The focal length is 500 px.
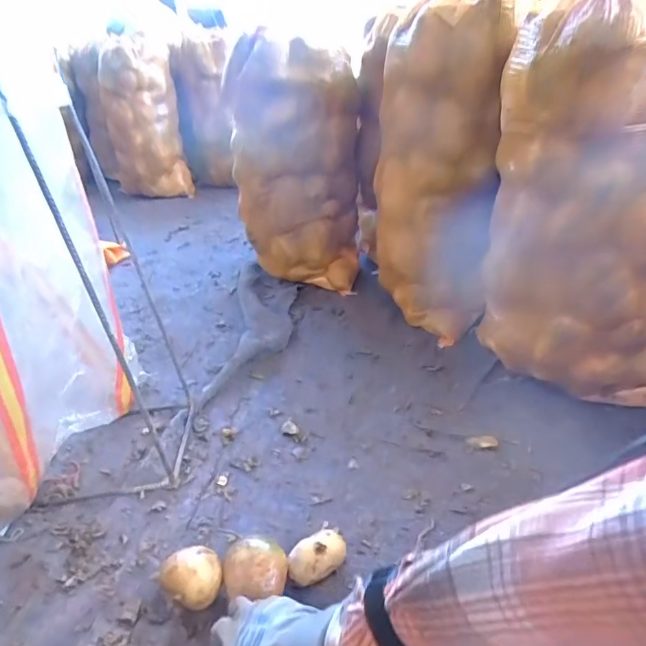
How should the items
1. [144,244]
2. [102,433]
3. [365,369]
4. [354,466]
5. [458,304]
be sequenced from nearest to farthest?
[354,466] → [102,433] → [365,369] → [458,304] → [144,244]

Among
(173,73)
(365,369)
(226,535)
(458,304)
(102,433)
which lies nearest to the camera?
(226,535)

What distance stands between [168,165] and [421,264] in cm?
149.9

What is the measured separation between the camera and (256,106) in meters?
1.153

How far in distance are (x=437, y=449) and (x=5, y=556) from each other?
0.612m

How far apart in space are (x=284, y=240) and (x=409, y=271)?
34.0cm

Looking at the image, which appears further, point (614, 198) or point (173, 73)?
point (173, 73)

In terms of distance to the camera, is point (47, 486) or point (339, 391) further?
point (339, 391)

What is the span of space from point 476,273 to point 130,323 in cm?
81.0

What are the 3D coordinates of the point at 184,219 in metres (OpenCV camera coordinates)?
(-0.534, -0.399, 1.933)

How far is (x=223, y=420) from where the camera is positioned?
0.857 meters

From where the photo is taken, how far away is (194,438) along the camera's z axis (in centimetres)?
81.7

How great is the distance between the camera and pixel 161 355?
1.043 meters

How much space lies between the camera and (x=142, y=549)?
25.45 inches

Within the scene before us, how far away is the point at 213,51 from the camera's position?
2020 mm

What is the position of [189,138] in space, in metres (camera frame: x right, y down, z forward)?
(-0.602, -0.831, 2.258)

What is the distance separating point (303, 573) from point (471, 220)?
0.716m

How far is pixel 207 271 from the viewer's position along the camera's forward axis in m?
1.466

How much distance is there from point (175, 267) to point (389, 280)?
0.707 meters

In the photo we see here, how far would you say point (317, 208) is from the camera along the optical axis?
1.324 metres

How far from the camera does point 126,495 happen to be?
722mm

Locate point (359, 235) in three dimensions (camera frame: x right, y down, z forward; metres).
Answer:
(0.111, -0.270, 1.546)

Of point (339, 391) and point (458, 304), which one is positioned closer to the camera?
point (339, 391)
